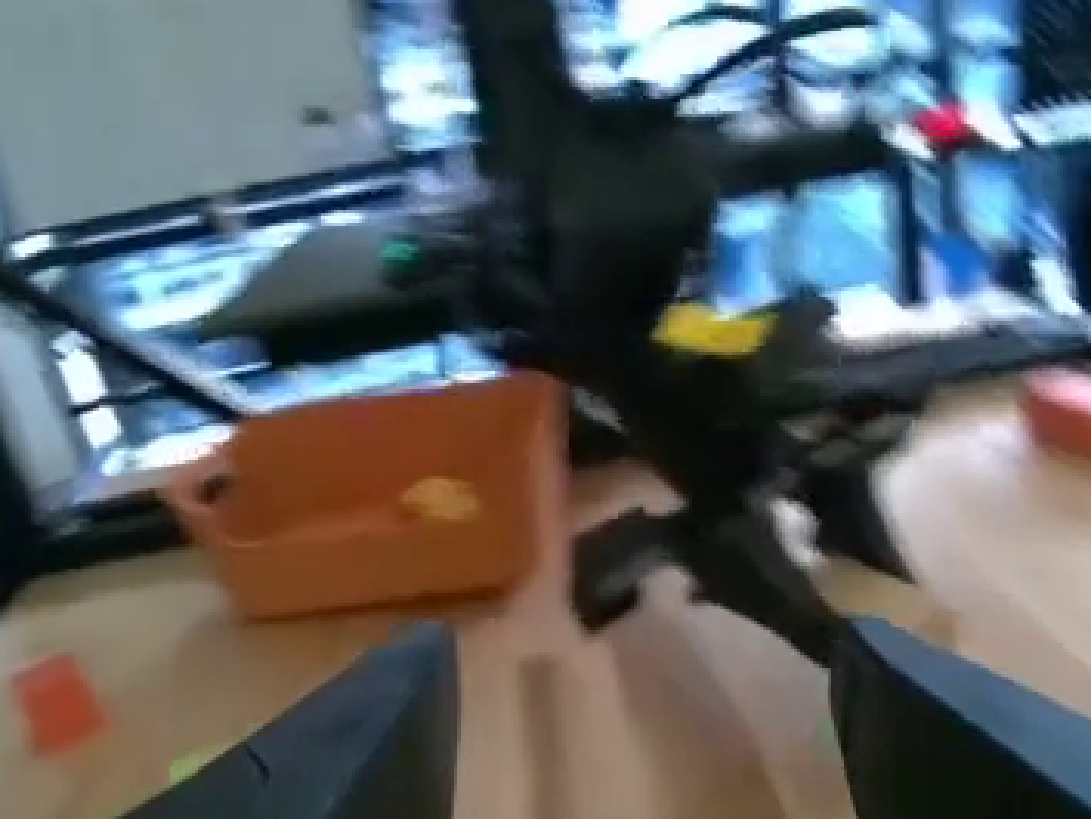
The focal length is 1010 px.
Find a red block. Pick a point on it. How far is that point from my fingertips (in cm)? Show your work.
Where the fingertips would meet: pixel (659, 657), depth ~ 10.9 cm
Red block: pixel (54, 687), depth ~ 45.9 cm
Ahead = object depth - fingertip depth = 45.9 - 10.9 = 35.0 cm
Right of the fingertips ~ -24.4 cm
Down from the fingertips ~ 7.4 cm
Total distance = sqrt(ahead**2 + right**2 + down**2) = sqrt(35.0**2 + (-24.4)**2 + 7.4**2) = 43.3 cm
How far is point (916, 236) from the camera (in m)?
2.592
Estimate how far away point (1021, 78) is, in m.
2.058
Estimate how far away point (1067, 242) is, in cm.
272.0
